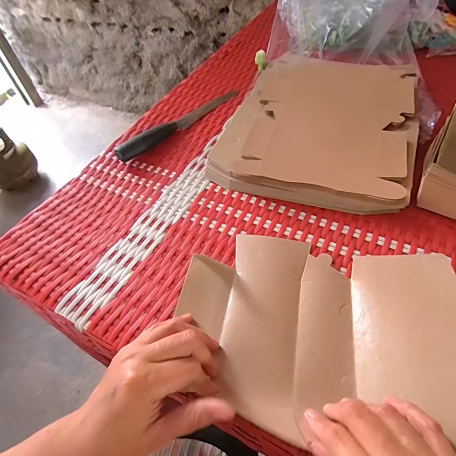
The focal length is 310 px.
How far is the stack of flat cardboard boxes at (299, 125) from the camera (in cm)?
46.7
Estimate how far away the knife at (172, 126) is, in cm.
50.3
